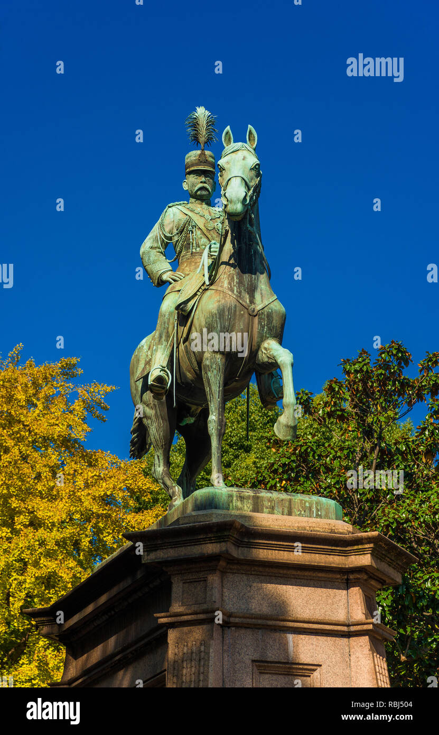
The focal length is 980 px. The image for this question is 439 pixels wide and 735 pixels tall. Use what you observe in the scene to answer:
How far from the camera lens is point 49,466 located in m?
26.4

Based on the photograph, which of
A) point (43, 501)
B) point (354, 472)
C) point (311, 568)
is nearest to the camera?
point (311, 568)

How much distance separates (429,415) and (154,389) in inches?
452

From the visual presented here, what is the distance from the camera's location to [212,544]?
8.48 meters

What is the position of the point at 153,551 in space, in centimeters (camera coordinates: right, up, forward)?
(-60, -166, 884)

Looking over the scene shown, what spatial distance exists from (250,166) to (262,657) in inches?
184

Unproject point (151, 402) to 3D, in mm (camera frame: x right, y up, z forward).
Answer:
(-772, -395, 11164)

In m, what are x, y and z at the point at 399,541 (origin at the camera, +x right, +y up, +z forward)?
(3.63, -3.50, 19.75)

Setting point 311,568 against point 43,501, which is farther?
point 43,501

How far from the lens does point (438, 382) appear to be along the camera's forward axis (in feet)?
68.1

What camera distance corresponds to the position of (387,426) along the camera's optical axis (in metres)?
21.0

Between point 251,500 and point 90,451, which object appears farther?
point 90,451

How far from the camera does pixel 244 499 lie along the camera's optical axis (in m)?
9.05

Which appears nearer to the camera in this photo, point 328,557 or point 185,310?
point 328,557

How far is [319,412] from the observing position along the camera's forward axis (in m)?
22.1

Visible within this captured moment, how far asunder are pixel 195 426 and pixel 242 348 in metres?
1.95

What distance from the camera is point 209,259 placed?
10250mm

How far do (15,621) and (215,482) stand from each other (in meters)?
15.4

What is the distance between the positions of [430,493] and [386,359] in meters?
3.15

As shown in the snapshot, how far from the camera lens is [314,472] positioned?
830 inches

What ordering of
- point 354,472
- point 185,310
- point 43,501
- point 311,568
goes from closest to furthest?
point 311,568
point 185,310
point 354,472
point 43,501

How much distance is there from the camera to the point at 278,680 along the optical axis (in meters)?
8.44

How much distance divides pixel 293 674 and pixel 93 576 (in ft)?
9.86
